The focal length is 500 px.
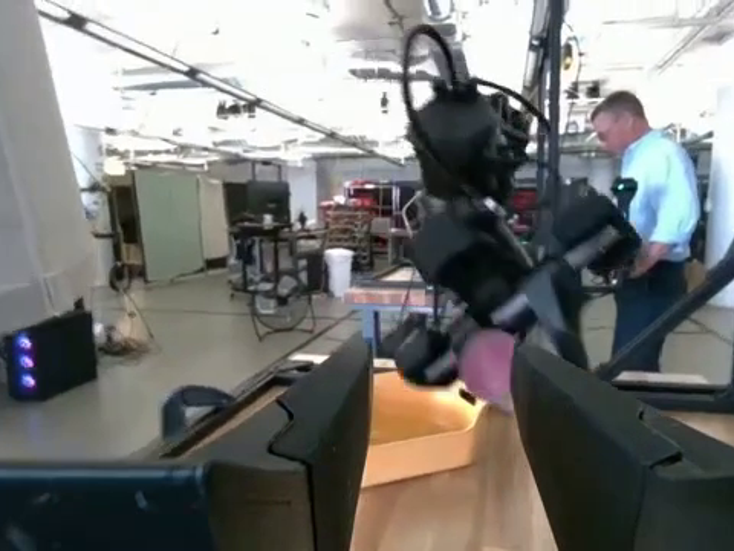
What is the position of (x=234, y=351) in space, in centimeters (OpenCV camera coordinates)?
(-104.4, 60.4, 403.2)

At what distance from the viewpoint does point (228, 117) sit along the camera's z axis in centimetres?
531.0

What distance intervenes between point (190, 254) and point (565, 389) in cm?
569.4

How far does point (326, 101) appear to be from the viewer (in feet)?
17.679

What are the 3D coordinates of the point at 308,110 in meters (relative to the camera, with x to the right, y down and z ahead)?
(-0.623, -1.767, 5.404)

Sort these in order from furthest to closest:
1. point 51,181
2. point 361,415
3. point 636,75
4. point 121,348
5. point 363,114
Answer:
point 363,114 > point 636,75 > point 121,348 > point 51,181 > point 361,415

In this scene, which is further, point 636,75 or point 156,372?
point 636,75

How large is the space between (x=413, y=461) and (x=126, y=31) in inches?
189.22

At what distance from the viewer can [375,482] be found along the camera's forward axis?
527 millimetres

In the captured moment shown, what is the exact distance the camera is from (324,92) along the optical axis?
5356mm

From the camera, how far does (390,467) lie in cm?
52.8

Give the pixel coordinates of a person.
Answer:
(656, 199)

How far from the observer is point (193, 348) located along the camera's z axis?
416.7 cm

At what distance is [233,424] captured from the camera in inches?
27.76

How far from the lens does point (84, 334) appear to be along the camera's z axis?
11.305 feet

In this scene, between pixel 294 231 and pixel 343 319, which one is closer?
pixel 343 319

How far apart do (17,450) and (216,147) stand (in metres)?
3.649

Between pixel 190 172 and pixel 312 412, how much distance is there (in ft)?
18.775
